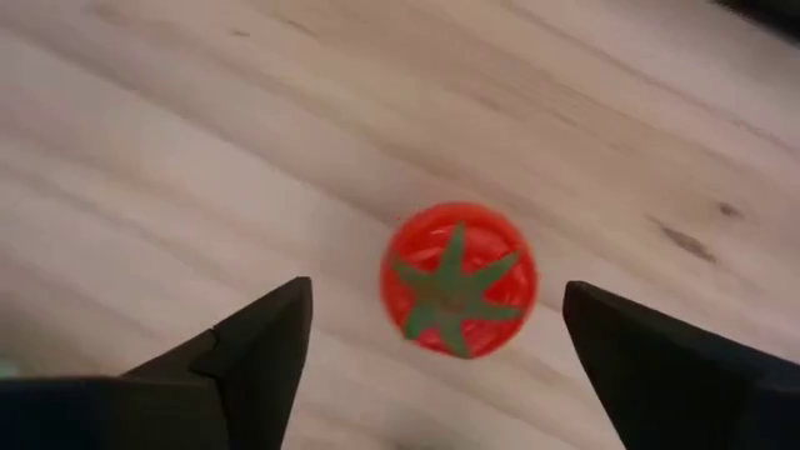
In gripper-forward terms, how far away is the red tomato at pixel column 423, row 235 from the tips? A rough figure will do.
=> 3 cm more.
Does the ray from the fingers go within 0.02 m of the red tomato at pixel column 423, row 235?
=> Yes.
